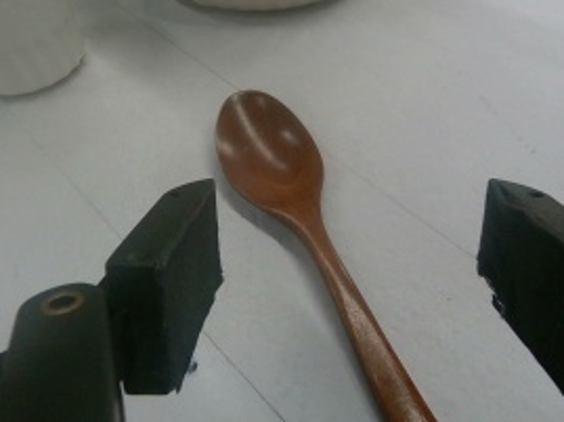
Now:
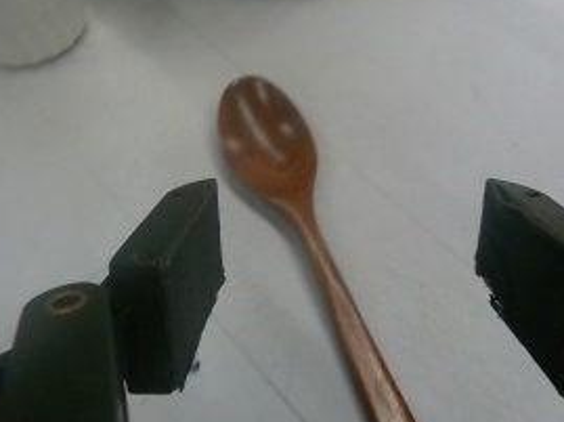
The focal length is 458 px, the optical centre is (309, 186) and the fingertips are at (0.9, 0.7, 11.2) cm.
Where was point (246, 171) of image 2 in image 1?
[247, 185]
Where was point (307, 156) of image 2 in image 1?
[311, 167]
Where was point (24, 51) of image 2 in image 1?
[20, 78]
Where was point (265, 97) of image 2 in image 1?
[265, 108]
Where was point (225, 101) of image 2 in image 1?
[223, 115]
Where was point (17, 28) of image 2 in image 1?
[13, 54]
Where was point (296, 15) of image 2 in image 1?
[295, 42]
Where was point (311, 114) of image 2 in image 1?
[314, 129]
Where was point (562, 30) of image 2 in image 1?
out of view
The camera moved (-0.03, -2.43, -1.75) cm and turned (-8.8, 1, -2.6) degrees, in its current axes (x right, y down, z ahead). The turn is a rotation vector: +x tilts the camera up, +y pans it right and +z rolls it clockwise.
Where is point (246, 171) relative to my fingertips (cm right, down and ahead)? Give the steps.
In image 1: (247, 185)
Lens distortion: small
Without the rotation = (247, 185) rotated by (8.8, -1, 2.6) degrees = (240, 111)
Shift in y = 111 - 171 = -60 px
Pixels from centre = 111 - 186 = -75 px
Depth = (focal length * move down - pixels from centre * move ahead) / shift = (458 * (-2.43) - (-75) * (-1.75)) / (-60) = (-1112.94 - 131.25) / (-60) = -1244.19 / (-60) = 20.7 cm
Right of the camera = (x - centre x) * depth / focal length = (246 - 309) * 20.7 / 458 = -2.8 cm
Down from the camera = (y - centre y) * depth / focal length = (171 - 186) * 20.7 / 458 = -0.7 cm
From the fingertips = (right, down, depth) - fingertips = (-2.8, -0.7, 20.7) - (0.9, 0.7, 11.2) = (-3.7, -1.4, 9.5) cm
Is that point where the fingertips would close? no
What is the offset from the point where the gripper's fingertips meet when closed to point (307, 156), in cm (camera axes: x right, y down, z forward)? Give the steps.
In image 1: (311, 167)
Lens distortion: small
Without the rotation = (311, 167) rotated by (8.8, -1, 2.6) degrees = (305, 95)
Shift in y = 95 - 156 = -61 px
Pixels from centre = 95 - 186 = -91 px
Depth = (focal length * move down - pixels from centre * move ahead) / shift = (458 * (-2.43) - (-91) * (-1.75)) / (-61) = (-1112.94 - 159.25) / (-61) = -1272.19 / (-61) = 20.9 cm
Right of the camera = (x - centre x) * depth / focal length = (307 - 309) * 20.9 / 458 = -0.1 cm
Down from the camera = (y - centre y) * depth / focal length = (156 - 186) * 20.9 / 458 = -1.4 cm
From the fingertips = (right, down, depth) - fingertips = (-0.1, -1.4, 20.9) - (0.9, 0.7, 11.2) = (-1.0, -2.1, 9.7) cm
Is that point where the fingertips would close? no
